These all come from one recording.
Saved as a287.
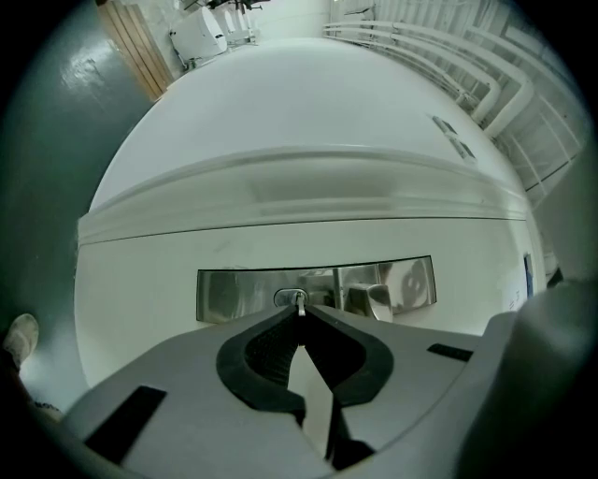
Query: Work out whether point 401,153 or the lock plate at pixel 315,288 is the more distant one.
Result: Ranking point 401,153 and the lock plate at pixel 315,288 by depth, the farther comes out as point 401,153.
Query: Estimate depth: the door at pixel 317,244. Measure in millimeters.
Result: As far as I can tell, the door at pixel 317,244 is 168 mm from the camera.
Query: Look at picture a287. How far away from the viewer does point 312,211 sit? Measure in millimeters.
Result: As far as I can tell, point 312,211 is 178 mm from the camera.
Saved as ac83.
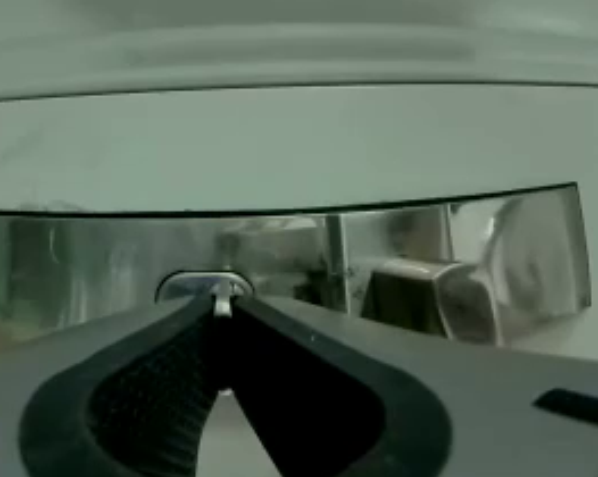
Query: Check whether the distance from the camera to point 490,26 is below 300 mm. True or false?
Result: true
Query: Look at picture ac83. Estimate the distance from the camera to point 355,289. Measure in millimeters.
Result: The estimated depth of point 355,289 from the camera is 146 mm.
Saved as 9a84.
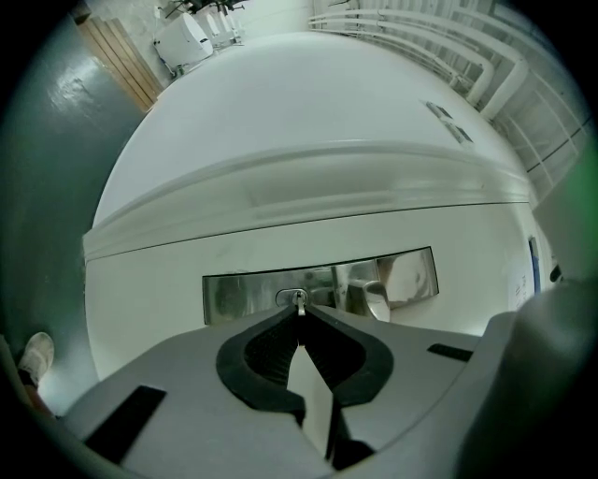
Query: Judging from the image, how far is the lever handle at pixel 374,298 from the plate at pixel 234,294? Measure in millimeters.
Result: The real-world distance between the lever handle at pixel 374,298 and the plate at pixel 234,294 is approximately 155 mm.
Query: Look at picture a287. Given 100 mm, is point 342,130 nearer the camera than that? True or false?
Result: false
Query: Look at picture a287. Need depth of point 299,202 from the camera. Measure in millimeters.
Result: The image puts point 299,202 at a depth of 179 mm.
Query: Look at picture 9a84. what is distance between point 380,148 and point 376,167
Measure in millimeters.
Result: The segment joining point 380,148 and point 376,167 has a length of 34 mm.
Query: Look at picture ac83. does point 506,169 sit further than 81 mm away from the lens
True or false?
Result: true
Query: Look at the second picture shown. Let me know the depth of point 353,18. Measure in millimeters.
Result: From where the picture was taken, point 353,18 is about 145 mm away.
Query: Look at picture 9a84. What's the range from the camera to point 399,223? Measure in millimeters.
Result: The distance from the camera to point 399,223 is 168 mm.
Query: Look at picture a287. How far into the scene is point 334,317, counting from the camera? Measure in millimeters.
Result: The distance from the camera to point 334,317 is 83 mm.
